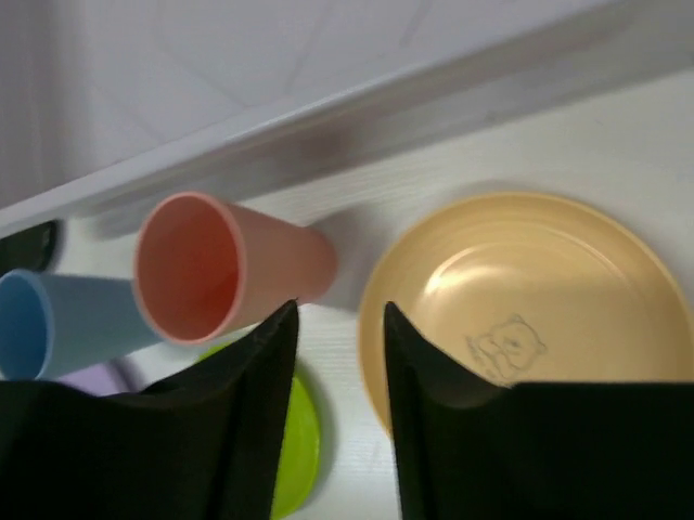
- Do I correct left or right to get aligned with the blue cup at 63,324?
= left
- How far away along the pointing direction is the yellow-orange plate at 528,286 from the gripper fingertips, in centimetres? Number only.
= 8.3
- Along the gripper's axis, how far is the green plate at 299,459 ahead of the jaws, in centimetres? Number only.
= 1.4
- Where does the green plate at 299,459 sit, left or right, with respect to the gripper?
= left
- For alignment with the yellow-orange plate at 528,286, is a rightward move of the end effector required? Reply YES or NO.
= YES
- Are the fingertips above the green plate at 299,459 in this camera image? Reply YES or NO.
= YES
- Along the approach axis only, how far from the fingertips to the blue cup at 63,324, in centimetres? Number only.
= 7.5
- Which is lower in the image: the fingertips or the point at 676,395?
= the point at 676,395
